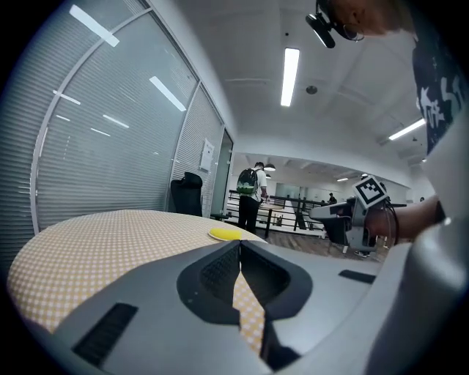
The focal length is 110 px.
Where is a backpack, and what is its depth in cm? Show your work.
Pixel: (246, 185)
Opposite edges: (246, 193), (249, 168)
Size in pixels = sqrt((249 - 246)**2 + (193 - 168)**2) = 25 px
Real size ~ 43.2 cm
Distance = focal length * real size / size in pixels = 110 * 43.2 / 25 = 190.1 cm
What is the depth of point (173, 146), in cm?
103.8
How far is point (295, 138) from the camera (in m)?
2.796
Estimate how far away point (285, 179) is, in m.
4.412
